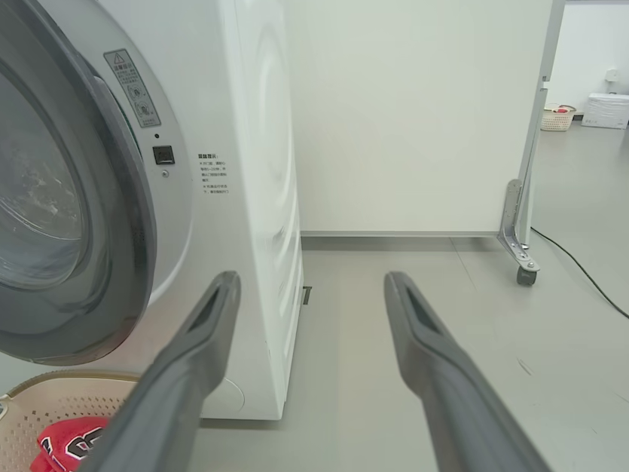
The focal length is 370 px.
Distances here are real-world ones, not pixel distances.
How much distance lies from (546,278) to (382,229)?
0.44 m

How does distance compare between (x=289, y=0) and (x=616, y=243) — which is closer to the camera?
(x=289, y=0)

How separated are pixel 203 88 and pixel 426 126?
2.366 ft

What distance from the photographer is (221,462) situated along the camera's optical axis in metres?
0.52

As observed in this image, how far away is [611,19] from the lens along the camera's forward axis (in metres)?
2.88

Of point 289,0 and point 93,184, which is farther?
point 289,0

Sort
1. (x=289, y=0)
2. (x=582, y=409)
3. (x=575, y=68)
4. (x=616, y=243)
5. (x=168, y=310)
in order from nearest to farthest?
1. (x=168, y=310)
2. (x=582, y=409)
3. (x=289, y=0)
4. (x=616, y=243)
5. (x=575, y=68)

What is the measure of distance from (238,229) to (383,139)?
664 millimetres

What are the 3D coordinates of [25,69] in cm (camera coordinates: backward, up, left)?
(-30.1, 13.7, 23.7)

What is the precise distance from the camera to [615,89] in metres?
3.05

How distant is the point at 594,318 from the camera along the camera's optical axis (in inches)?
31.87

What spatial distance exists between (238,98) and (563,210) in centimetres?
141.1

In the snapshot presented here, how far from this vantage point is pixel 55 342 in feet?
1.38

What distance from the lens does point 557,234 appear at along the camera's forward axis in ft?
3.97

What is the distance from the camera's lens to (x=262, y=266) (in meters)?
0.46

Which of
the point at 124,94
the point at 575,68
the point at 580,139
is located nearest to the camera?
the point at 124,94

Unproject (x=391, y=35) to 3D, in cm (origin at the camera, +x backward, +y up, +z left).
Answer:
(-89.2, 45.0, -17.2)

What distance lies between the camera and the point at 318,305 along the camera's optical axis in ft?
2.95

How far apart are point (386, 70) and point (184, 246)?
0.70 m

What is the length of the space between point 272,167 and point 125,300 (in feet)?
0.94

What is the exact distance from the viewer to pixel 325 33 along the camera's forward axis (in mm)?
900

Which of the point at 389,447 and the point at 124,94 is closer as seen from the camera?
the point at 124,94

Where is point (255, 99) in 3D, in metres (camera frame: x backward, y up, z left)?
(-0.451, 0.158, 0.070)
